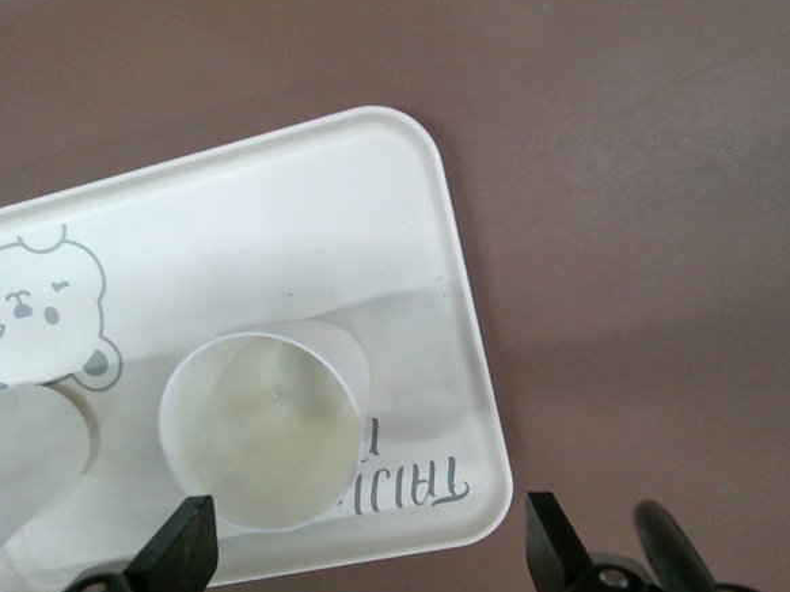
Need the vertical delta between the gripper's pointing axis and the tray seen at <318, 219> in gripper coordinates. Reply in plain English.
It's 9.3 centimeters up.
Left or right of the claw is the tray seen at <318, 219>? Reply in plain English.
The answer is left.
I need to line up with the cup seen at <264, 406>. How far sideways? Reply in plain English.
Best guess: 6.1 centimeters left.
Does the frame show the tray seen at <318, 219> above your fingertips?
Yes.
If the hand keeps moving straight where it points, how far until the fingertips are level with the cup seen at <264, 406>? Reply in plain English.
10.9 centimeters ahead.
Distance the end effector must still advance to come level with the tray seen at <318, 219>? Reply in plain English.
Roughly 10.7 centimeters.
